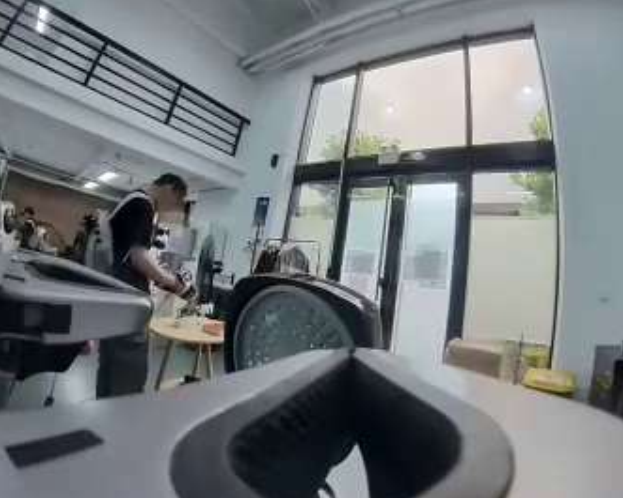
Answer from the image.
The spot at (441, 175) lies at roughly 2.9 m from the camera.
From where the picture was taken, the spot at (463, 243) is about 2.7 m away.
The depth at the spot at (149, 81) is 3.5 m.
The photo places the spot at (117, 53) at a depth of 3.1 m.
